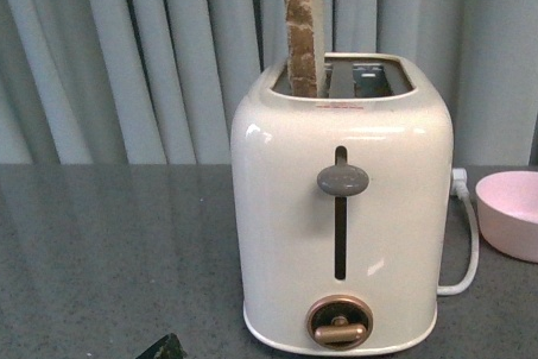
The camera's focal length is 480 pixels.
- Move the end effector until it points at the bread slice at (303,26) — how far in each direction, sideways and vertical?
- 27 mm left; 36 mm up
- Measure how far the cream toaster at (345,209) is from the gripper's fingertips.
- 147 mm
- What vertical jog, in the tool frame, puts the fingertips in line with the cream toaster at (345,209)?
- 42 mm down
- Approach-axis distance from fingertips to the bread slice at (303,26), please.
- 235 mm
